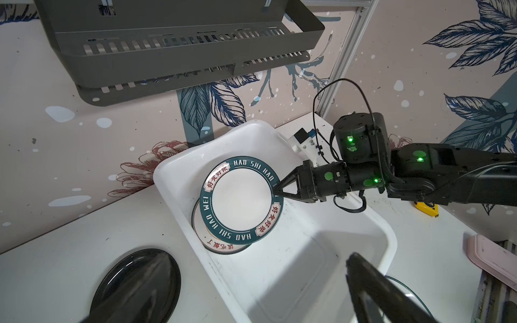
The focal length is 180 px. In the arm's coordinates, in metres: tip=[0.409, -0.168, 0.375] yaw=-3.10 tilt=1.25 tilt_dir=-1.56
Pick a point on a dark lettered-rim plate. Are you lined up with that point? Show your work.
Dark lettered-rim plate: at (241, 200)
Going straight down, the gripper lands at: (237, 317)
Gap right in the picture: about -0.004 m
Gap up in the picture: about 0.189 m
Picture right, in the arm's axes = (cos(yaw), sin(yaw)) = (cos(-3.10), sin(-3.10)) = (-0.999, -0.042)
Picture up, in the arm's axes = (-sin(yaw), cos(yaw)) = (0.042, -0.999)
Move = gap right * picture right + gap up * picture up = -0.004 * (-0.999, -0.042) + 0.189 * (0.042, -0.999) = (0.012, -0.189) m
New position = tip + move = (0.409, -0.168) + (0.012, -0.189) = (0.421, -0.357) m
Length of the move = sqrt(0.012^2 + (-0.189)^2) = 0.189 m
Lined up (within 0.02 m)? 0.189 >= 0.02, so no
